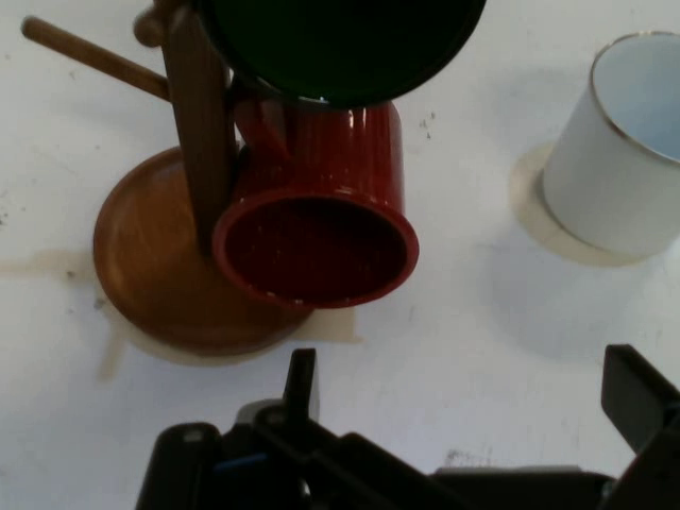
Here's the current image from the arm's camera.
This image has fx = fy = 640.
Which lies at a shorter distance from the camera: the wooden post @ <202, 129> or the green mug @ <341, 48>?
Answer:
green mug
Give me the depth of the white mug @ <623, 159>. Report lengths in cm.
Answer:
36.1
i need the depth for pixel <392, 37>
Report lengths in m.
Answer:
0.220
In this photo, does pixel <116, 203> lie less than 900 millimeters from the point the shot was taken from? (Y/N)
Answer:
Y.
